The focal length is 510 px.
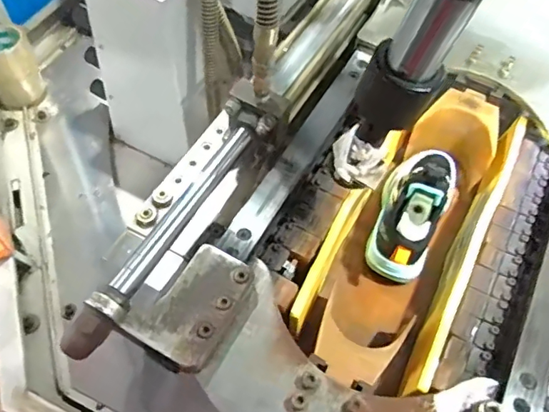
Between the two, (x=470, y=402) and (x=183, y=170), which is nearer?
(x=470, y=402)

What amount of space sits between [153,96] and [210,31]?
23.8 cm

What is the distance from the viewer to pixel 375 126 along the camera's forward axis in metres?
0.43

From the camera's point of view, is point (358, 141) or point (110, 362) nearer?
point (358, 141)

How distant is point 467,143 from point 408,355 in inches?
11.95

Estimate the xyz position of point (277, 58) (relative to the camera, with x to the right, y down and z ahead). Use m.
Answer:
(0.003, -0.179, 0.616)

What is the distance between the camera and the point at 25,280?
0.76 m

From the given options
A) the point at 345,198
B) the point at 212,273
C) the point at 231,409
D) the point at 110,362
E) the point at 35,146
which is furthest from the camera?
the point at 35,146

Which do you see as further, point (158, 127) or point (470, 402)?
point (158, 127)

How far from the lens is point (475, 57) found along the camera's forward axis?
69.2 centimetres

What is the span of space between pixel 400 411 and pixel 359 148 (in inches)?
9.19

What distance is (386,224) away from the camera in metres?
0.60

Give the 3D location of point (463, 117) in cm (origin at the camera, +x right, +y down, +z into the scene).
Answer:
(25.6, -12.0, 68.3)

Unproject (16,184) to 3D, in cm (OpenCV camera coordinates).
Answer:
(-43.9, -3.6, 86.1)

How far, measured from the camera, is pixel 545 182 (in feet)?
2.02

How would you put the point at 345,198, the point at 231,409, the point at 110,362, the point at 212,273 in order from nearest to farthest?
the point at 231,409, the point at 212,273, the point at 345,198, the point at 110,362

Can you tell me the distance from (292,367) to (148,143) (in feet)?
1.97

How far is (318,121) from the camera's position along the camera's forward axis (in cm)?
60.6

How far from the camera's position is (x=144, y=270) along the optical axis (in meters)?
0.47

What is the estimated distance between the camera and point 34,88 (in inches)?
37.27

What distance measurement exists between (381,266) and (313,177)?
0.14 metres

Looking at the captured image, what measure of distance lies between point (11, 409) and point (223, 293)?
13.31 inches

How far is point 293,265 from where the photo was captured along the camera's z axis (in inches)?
21.37
